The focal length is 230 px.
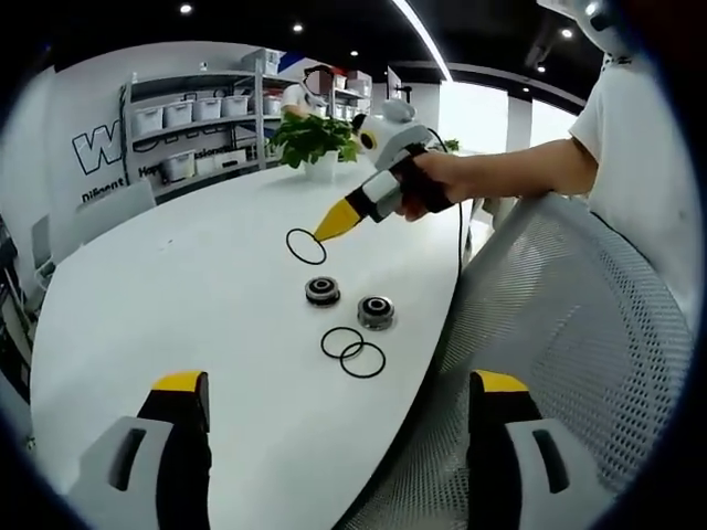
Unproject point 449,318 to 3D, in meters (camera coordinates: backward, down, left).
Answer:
(-0.304, 0.067, -0.139)

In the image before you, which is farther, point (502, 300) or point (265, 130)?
point (265, 130)

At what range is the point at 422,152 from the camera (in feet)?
0.755

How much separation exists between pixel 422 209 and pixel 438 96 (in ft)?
19.286

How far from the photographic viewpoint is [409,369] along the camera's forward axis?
21.0cm

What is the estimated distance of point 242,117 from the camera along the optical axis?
1.813 m

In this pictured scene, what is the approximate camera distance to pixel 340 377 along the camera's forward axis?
0.666 ft

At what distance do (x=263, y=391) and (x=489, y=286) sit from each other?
28.1cm

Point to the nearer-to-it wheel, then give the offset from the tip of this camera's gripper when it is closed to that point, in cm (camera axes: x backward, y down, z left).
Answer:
(323,290), offset (-16.5, -3.5, 3.6)

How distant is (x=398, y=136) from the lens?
214mm

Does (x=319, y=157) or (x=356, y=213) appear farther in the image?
(x=319, y=157)

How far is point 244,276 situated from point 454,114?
5826 mm

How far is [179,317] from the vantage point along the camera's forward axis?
250 mm

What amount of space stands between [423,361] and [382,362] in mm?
42

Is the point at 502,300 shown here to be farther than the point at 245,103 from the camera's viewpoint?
No

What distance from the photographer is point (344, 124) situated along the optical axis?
80.2 centimetres

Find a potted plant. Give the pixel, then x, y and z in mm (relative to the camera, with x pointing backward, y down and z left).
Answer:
(313, 138), at (-778, -503, 141)

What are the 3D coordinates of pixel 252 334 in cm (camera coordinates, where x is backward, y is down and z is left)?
(-24.1, 7.1, 11.0)

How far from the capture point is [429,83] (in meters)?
3.989
